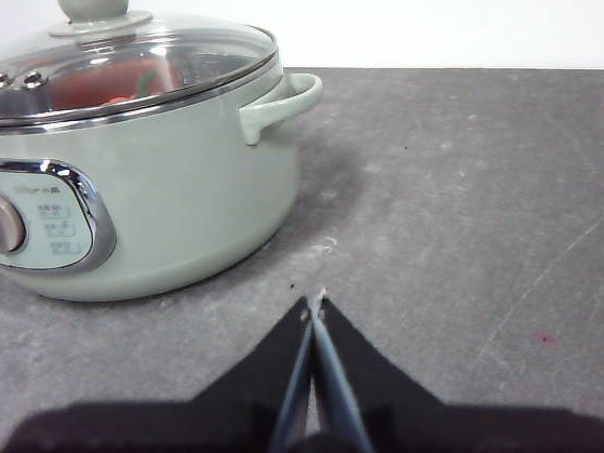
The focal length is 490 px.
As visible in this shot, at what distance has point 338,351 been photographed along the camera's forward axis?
0.319ft

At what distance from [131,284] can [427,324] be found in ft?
0.605

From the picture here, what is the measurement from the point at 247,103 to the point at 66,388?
0.648 ft

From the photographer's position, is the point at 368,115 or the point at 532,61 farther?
the point at 532,61

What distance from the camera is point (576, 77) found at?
63.2 centimetres

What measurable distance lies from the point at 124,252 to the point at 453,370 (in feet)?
0.656

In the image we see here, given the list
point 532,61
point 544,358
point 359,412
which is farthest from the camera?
point 532,61

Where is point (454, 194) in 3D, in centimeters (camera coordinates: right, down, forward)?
(13.3, -2.8, 42.1)

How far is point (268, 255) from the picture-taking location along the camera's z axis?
0.373m

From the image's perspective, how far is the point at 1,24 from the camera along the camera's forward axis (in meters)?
0.987

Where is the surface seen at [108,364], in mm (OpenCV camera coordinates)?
(-115, 82, 297)

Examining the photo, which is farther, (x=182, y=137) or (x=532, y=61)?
(x=532, y=61)

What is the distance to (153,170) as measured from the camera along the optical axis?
10.89 inches

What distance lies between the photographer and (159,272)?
0.308 m

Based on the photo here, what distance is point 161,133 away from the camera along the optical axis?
0.271 m

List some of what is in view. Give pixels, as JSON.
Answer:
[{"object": "seated lid", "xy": [111, 60]}, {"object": "pumpkin", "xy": [105, 84]}]

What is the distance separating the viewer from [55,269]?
11.45 inches

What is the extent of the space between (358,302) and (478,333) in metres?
0.076
